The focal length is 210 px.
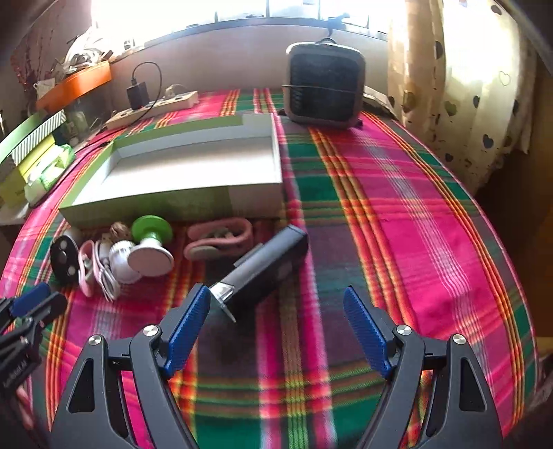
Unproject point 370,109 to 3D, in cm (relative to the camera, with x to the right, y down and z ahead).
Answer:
(21.5, -27.4, 38.5)

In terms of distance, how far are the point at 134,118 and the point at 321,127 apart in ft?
1.435

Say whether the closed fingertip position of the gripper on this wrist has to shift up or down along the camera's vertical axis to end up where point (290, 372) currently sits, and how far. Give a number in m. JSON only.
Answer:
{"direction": "down", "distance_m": 0.042}

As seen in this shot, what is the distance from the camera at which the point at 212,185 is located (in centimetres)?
13.8

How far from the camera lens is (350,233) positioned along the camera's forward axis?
16.1 cm

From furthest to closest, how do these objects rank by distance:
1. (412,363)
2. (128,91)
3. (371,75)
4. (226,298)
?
(371,75)
(128,91)
(226,298)
(412,363)

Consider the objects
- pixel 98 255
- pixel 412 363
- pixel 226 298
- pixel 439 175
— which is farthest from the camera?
pixel 439 175

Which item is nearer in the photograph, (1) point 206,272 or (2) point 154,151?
(1) point 206,272

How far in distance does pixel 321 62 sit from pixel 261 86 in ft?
1.138

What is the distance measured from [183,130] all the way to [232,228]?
7.31 inches

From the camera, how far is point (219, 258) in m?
0.148

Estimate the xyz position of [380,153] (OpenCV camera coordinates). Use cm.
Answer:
(14.1, -10.4, 24.6)

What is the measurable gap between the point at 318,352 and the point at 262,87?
0.612 meters

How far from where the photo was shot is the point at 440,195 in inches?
7.67

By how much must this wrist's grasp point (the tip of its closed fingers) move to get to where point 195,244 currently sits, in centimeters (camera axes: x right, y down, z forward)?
(-5.4, -2.8, 0.6)

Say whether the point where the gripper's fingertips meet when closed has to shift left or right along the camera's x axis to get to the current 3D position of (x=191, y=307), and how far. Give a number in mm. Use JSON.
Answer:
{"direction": "left", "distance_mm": 39}

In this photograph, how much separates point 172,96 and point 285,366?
558 mm

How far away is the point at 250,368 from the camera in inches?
3.97

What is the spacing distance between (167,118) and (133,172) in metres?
0.207

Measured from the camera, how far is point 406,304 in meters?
0.120

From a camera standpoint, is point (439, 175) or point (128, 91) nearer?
point (439, 175)

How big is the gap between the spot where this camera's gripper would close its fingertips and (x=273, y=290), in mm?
4

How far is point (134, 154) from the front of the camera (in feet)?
0.842

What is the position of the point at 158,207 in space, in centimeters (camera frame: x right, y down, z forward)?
(-9.4, -1.9, 15.2)

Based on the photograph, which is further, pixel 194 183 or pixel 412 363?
pixel 194 183

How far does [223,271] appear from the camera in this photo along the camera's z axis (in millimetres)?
141

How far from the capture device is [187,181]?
0.204m
